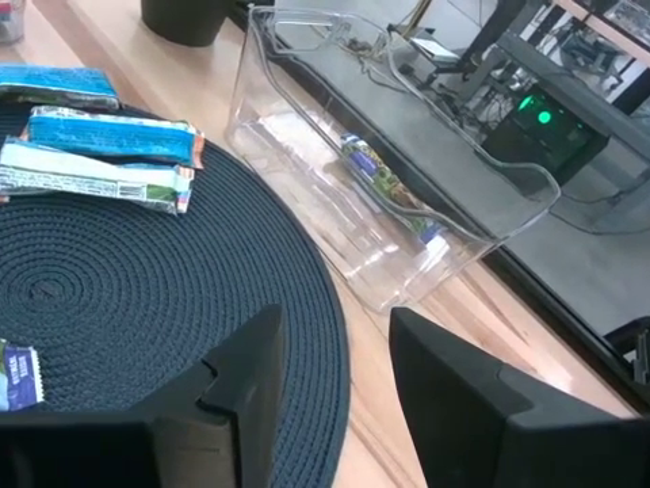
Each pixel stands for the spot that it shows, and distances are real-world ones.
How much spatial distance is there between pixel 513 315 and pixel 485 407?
1.242ft

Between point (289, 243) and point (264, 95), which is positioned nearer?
point (289, 243)

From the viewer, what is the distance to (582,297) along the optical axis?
2154mm

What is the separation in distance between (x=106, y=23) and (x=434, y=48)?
3.11 meters

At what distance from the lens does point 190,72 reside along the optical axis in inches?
17.11

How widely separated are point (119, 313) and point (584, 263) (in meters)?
2.58

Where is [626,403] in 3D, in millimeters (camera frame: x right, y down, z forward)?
(263, 139, 399)

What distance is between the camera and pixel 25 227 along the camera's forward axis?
0.25 metres

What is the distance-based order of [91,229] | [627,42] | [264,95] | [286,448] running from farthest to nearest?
1. [627,42]
2. [264,95]
3. [91,229]
4. [286,448]

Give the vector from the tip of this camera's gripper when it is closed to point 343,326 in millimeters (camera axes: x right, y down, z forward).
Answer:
(9, 38, 200)

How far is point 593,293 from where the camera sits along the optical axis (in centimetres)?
221.5

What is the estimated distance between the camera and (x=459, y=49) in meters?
3.15

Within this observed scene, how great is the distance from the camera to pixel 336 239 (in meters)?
0.37

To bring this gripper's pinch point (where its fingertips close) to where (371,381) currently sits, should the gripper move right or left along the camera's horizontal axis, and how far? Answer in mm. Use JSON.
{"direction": "right", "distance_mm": 27}

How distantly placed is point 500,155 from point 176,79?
2534 mm

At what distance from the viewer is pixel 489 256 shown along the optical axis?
44.0 centimetres

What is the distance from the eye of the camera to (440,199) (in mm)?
458

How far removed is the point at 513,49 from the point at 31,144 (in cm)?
293.6

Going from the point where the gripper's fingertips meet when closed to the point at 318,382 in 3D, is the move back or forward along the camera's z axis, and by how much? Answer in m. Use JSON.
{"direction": "forward", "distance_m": 0.163}

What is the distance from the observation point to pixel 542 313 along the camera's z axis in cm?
42.9

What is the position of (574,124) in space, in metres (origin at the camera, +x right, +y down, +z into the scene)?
(1.300, -0.625, 2.374)

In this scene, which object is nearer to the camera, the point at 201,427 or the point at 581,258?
the point at 201,427

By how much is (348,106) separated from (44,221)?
33.7cm

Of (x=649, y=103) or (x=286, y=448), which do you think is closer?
(x=286, y=448)

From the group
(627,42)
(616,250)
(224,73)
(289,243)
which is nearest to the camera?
(289,243)

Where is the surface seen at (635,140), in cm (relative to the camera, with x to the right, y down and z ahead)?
(166.3, -55.6, 245.9)

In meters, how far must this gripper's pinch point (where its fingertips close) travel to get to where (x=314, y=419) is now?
0.17
